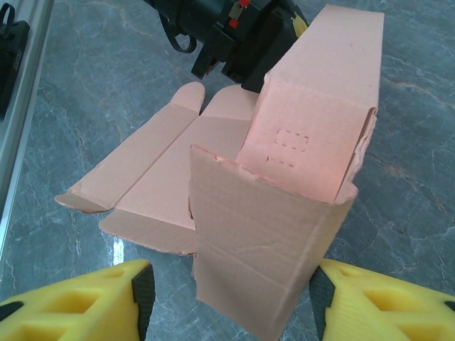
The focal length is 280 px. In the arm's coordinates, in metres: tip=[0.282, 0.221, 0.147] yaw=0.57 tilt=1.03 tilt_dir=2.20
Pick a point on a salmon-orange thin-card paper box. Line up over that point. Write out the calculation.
Salmon-orange thin-card paper box: pixel (271, 207)
Where the gripper would land: (248, 311)
Gap right in the picture ≈ 0.013 m
Gap up in the picture ≈ 0.009 m
Picture right, in the arm's axes = (cos(yaw), sin(yaw)) = (cos(0.57), sin(0.57)) = (0.842, 0.540)
Picture up, in the arm's axes = (-sin(yaw), cos(yaw)) = (-0.540, 0.842)
Move = gap right × picture right + gap up × picture up = 0.013 × (0.842, 0.540) + 0.009 × (-0.540, 0.842) = (0.006, 0.015) m
Goal = tip + move = (0.282, 0.221) + (0.006, 0.015) = (0.288, 0.236) m
Length of the move = √(0.006² + 0.015²) = 0.016 m
Lined up before the move (within 0.02 m)? 0.016 < 0.02, so yes
